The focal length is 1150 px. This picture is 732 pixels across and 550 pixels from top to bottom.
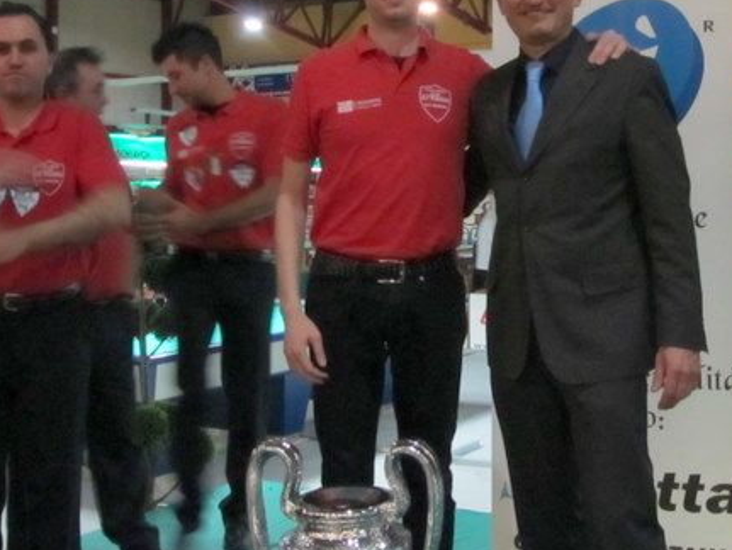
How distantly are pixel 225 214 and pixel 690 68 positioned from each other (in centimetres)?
128

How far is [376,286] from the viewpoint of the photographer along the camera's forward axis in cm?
221

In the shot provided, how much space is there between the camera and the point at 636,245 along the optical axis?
2070mm

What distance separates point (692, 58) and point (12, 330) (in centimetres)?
165

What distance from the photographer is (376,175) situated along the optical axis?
2218 millimetres

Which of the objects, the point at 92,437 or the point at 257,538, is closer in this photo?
the point at 257,538

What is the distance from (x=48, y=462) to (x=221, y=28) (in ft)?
63.2

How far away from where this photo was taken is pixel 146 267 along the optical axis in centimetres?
426

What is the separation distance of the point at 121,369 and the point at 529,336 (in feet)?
5.00

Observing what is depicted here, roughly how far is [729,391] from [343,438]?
1008mm

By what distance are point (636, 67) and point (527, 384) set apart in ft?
2.04

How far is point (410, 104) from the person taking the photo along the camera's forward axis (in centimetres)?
221

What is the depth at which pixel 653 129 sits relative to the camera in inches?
79.4

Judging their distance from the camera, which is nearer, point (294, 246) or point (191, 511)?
point (294, 246)

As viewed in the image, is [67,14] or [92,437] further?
[67,14]

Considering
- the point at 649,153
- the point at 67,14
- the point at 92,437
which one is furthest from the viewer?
the point at 67,14

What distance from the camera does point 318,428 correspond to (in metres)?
2.36

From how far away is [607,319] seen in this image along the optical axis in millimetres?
2043

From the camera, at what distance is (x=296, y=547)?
209 centimetres

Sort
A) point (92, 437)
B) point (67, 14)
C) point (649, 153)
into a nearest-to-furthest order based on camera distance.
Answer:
point (649, 153), point (92, 437), point (67, 14)

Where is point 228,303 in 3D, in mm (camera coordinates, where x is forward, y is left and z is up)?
(3275, 382, -76)

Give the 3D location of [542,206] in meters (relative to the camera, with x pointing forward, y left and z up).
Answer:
(2.07, -0.32, 0.12)

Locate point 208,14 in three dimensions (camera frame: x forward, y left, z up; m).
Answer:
(21.20, 2.90, 4.80)
